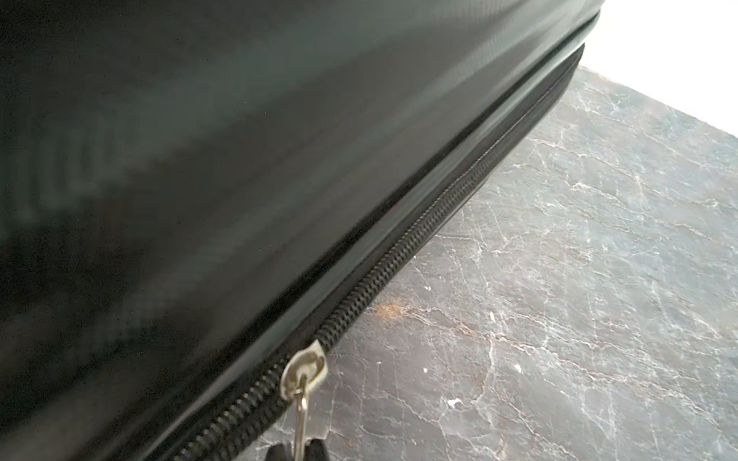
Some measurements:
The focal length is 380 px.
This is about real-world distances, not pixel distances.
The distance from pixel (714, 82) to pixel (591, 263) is 31.9 centimetres.
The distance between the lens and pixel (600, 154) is 39.1 centimetres.
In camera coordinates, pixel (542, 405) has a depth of 22.7 centimetres.
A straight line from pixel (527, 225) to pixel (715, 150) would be 26.7 centimetres long.
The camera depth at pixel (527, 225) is 30.9 centimetres.
